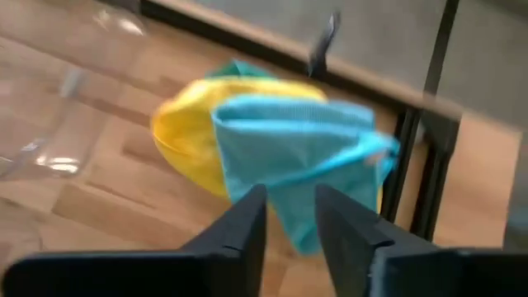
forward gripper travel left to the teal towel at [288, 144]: 0.177 m
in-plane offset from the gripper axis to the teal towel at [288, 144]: right: 0.010 m, down: 0.042 m
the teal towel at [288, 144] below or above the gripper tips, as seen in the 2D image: above
